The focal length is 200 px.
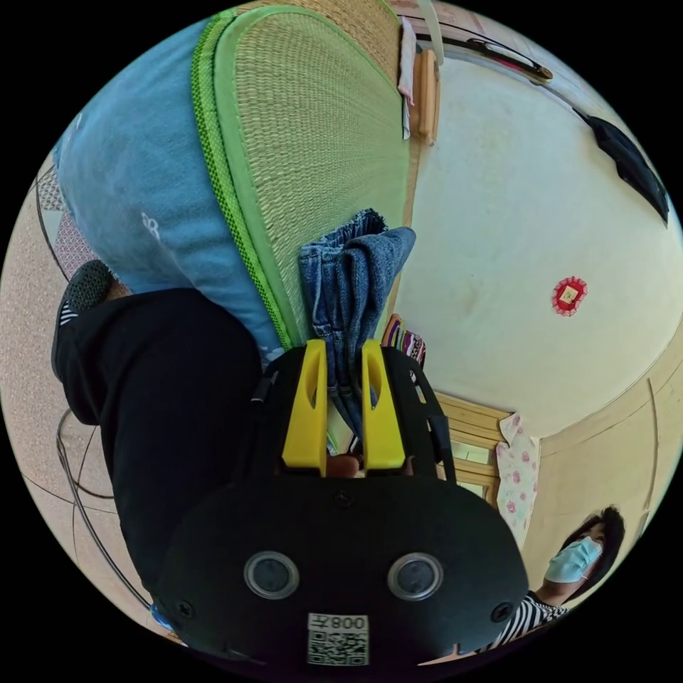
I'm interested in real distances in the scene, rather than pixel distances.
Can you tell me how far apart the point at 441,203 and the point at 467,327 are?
3.820ft

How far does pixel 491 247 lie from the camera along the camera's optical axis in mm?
1052

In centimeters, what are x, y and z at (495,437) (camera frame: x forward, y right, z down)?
(228.3, 224.8, 132.3)

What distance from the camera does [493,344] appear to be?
67.21 inches

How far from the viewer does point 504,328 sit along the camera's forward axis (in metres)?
1.50

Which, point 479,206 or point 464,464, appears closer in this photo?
point 479,206

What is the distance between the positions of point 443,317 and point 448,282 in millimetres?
405

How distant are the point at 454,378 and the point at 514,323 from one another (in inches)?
46.98

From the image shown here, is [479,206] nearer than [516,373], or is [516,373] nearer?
[479,206]

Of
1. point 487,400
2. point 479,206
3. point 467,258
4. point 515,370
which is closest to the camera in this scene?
point 479,206

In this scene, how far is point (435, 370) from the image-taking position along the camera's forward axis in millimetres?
2461

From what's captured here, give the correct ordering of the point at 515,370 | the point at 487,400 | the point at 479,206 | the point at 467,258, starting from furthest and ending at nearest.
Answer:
the point at 487,400, the point at 515,370, the point at 467,258, the point at 479,206

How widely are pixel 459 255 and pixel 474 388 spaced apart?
1.96 metres

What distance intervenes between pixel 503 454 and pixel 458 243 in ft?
9.38

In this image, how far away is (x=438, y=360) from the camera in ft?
7.47

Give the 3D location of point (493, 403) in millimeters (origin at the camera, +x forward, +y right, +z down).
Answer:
(2499, 2294, 846)

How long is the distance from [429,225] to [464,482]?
3.03 metres

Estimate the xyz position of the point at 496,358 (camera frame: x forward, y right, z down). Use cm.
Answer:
(182.6, 168.4, 11.4)

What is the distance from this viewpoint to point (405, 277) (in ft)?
5.23

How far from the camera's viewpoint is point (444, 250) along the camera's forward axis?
1.25m

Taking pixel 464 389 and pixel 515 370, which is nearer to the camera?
pixel 515 370

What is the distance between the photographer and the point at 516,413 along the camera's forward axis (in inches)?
93.52

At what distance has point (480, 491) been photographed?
1964mm
